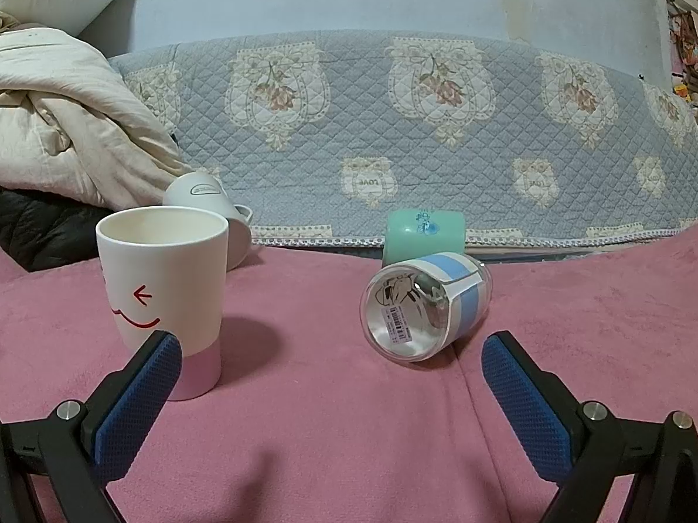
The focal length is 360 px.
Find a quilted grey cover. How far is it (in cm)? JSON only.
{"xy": [324, 130], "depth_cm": 59.1}
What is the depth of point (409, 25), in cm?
63.0
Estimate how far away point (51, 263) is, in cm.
34.1
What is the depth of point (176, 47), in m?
0.627
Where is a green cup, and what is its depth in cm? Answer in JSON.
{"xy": [415, 233], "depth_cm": 38.5}
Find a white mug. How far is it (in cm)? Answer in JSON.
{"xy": [162, 257], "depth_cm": 15.6}
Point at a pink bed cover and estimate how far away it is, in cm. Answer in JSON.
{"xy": [331, 467], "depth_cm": 16.0}
